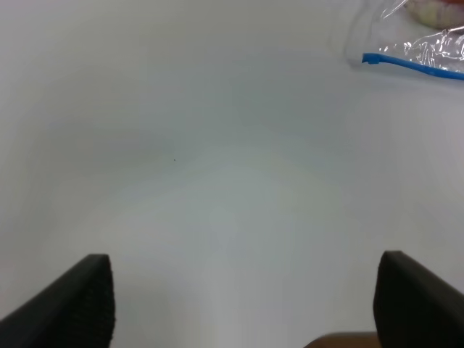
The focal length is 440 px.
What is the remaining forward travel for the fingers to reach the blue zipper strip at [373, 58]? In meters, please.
0.379
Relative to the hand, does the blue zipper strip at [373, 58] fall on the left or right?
right
